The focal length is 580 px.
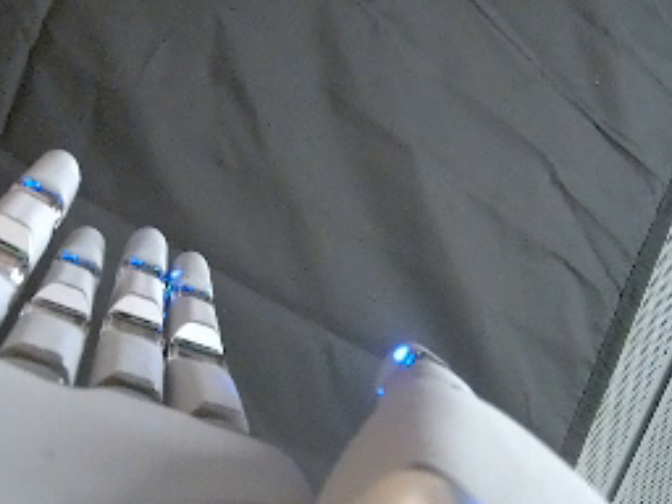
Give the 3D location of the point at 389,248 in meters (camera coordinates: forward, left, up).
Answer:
(0.650, -0.052, 0.004)

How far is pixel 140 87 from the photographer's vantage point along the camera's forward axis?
506mm

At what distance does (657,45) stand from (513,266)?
0.335 metres

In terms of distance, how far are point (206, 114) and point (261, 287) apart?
0.166m

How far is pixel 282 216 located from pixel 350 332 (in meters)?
0.140

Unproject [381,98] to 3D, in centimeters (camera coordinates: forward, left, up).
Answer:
(63.0, -4.3, 15.0)

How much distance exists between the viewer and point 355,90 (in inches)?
24.16

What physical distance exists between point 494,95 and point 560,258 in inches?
8.14

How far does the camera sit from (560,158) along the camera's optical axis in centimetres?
75.8

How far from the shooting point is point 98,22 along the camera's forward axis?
0.484m

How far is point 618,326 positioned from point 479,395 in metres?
0.229

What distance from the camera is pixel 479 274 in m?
0.712

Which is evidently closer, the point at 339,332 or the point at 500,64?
the point at 339,332

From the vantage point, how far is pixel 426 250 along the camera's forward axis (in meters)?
0.674

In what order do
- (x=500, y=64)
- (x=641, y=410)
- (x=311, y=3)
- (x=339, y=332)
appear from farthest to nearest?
1. (x=641, y=410)
2. (x=500, y=64)
3. (x=339, y=332)
4. (x=311, y=3)

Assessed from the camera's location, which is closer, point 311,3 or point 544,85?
point 311,3

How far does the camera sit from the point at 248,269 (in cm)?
57.1

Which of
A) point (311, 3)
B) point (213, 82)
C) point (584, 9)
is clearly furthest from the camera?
point (584, 9)

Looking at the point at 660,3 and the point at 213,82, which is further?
the point at 660,3

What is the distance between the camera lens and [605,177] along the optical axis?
0.797 metres

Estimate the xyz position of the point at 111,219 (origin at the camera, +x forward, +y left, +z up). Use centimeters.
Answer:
(50.2, 20.6, 2.8)

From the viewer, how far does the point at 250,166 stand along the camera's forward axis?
564 mm

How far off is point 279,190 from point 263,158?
3.3cm
